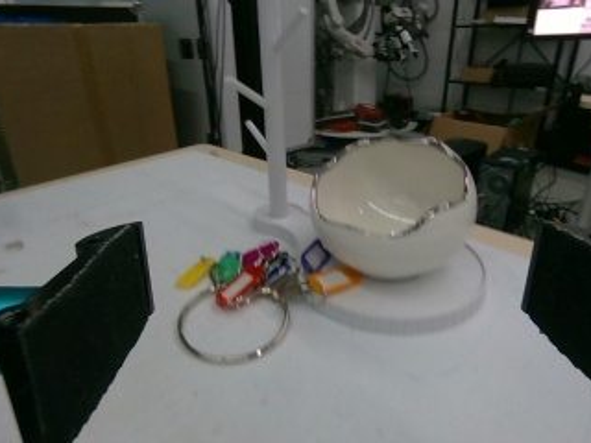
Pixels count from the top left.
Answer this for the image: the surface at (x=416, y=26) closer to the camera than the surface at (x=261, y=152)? no
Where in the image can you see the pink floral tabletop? The camera can't see the pink floral tabletop from here.
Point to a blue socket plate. I don't see the blue socket plate anywhere in the frame.
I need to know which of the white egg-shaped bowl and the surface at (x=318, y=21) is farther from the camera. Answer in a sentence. The surface at (x=318, y=21) sits farther back.
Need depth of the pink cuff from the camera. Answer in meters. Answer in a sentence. I can't tell, because I don't see any pink cuff.
